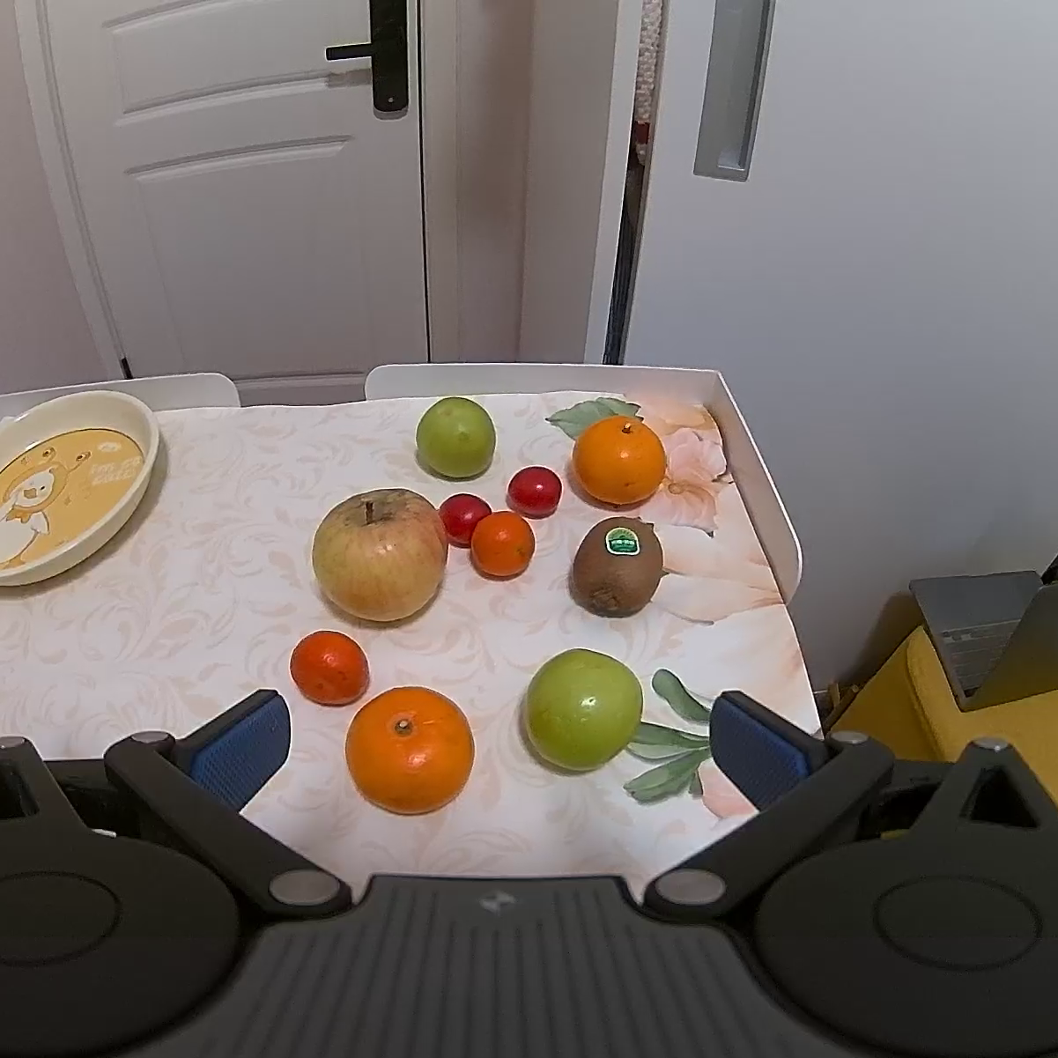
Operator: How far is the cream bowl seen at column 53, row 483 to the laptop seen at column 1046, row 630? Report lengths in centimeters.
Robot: 101.3 centimeters
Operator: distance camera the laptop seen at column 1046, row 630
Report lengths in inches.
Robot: 22.2 inches
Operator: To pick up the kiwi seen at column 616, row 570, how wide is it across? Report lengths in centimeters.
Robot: 4.8 centimeters
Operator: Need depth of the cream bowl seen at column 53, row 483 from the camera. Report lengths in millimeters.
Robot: 429 millimeters
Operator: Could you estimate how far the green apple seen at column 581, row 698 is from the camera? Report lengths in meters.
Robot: 0.283 meters
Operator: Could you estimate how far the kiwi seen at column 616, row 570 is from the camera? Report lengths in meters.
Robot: 0.348 meters
